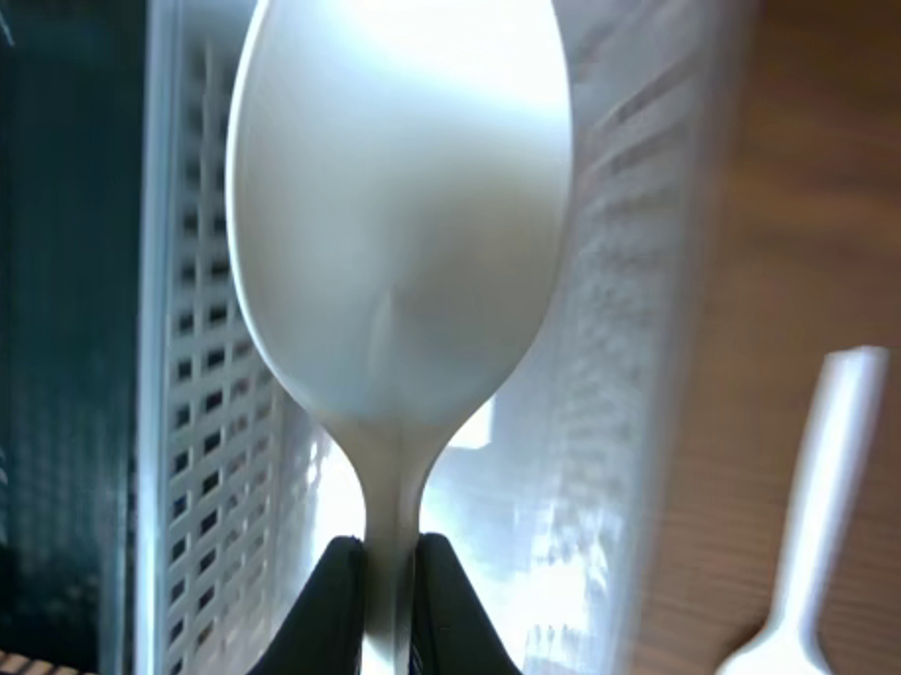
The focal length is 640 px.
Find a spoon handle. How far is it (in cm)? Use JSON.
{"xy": [833, 445], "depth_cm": 21.2}
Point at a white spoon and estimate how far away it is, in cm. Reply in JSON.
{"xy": [400, 144], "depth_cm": 10.0}
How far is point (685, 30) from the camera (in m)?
0.199
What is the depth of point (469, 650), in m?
0.064
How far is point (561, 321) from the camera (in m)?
0.222
